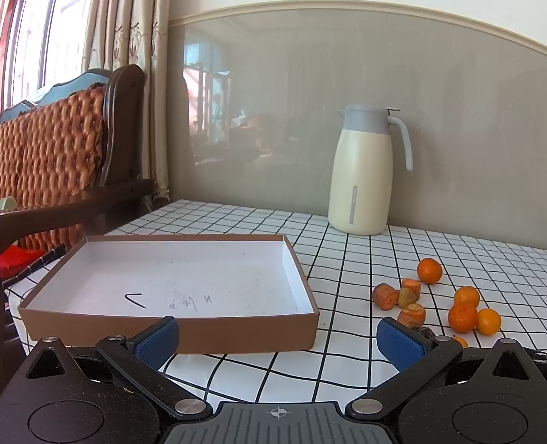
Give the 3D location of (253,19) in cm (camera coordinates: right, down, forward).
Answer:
(-5.5, -54.5, 67.7)

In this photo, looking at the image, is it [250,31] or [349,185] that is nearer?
[349,185]

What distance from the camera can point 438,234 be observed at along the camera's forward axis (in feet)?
2.12

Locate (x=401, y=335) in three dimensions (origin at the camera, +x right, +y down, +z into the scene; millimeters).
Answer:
(52, 45, 108)

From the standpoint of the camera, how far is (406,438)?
0.04 meters

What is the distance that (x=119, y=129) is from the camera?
2.316ft

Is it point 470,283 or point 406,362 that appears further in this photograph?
point 470,283

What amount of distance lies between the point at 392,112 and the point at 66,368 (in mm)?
744

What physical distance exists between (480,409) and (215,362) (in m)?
0.26

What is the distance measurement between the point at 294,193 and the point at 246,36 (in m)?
0.45

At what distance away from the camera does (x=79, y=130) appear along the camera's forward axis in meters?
0.69

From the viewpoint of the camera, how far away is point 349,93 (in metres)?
0.67

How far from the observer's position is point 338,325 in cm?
32.7

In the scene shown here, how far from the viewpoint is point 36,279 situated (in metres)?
0.37

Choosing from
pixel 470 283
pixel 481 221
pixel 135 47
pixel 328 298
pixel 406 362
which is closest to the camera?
pixel 406 362

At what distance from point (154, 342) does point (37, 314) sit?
0.24 metres

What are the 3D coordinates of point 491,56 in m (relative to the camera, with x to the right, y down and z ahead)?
(0.539, -0.434, 0.524)

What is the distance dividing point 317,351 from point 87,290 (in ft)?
1.05

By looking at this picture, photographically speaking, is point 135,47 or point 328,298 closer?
point 328,298

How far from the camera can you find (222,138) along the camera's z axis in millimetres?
793

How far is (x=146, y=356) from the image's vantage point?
0.315ft

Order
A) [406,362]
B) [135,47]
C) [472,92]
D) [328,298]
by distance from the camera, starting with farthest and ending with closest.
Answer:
[135,47] > [472,92] > [328,298] > [406,362]

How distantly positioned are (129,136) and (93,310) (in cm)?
57.7
